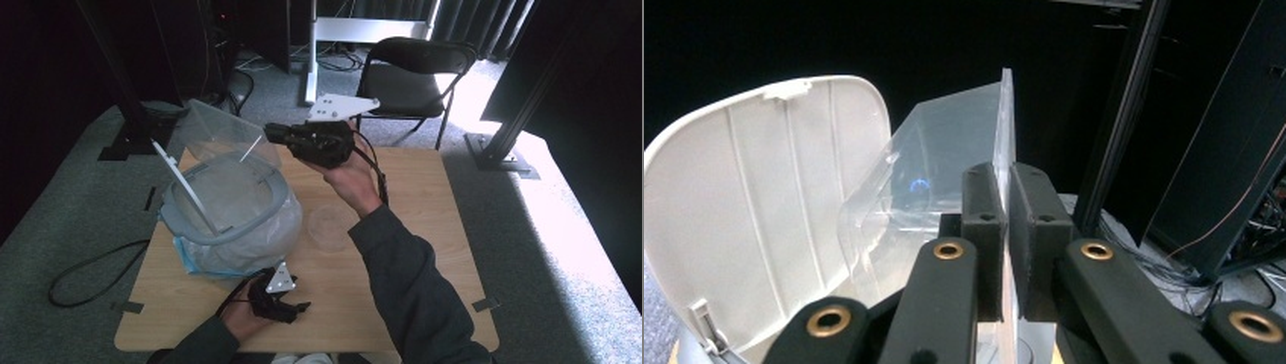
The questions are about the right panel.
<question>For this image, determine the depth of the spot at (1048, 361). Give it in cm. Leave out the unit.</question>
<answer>21.2</answer>
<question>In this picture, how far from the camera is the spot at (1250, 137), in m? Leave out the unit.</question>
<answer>1.213</answer>
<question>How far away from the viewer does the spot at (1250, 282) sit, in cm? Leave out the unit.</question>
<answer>158.7</answer>
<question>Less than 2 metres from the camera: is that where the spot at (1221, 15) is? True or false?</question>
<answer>True.</answer>
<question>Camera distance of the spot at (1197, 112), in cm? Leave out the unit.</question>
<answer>121.3</answer>
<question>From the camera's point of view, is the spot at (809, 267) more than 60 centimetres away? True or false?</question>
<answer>False.</answer>
